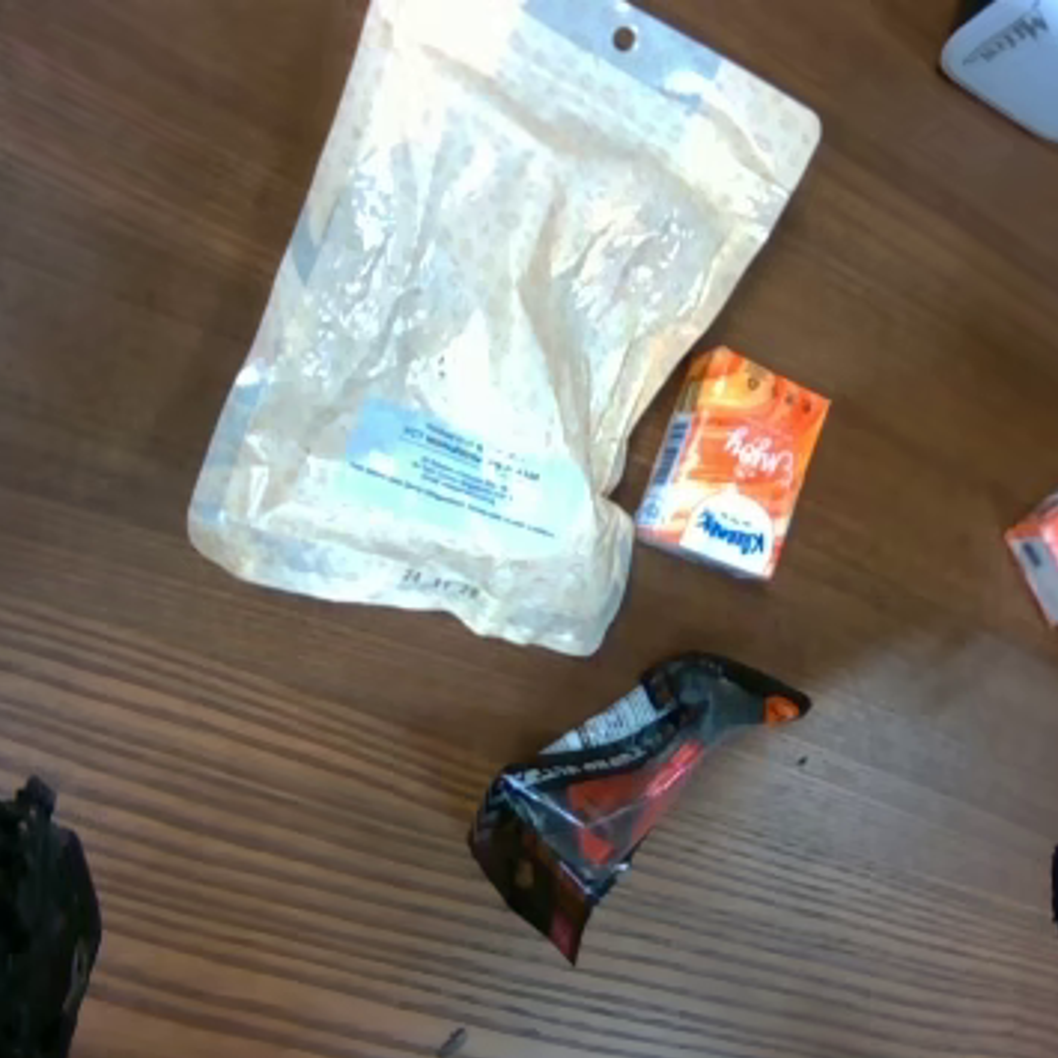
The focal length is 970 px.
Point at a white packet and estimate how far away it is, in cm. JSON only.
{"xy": [561, 168], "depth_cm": 32.4}
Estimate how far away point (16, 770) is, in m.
0.296
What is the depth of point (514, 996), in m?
0.362
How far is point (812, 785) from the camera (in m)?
0.407
